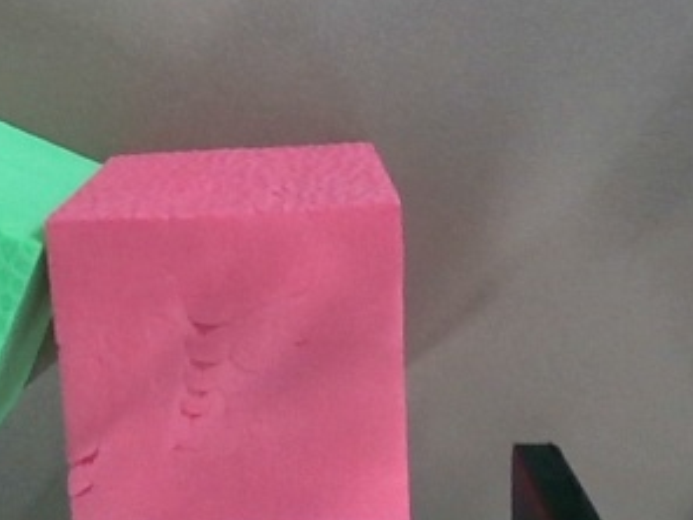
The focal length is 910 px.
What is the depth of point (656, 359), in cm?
21.7
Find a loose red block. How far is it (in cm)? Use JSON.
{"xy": [228, 350], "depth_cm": 15.5}
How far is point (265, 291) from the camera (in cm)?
15.4
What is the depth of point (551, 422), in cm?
22.0
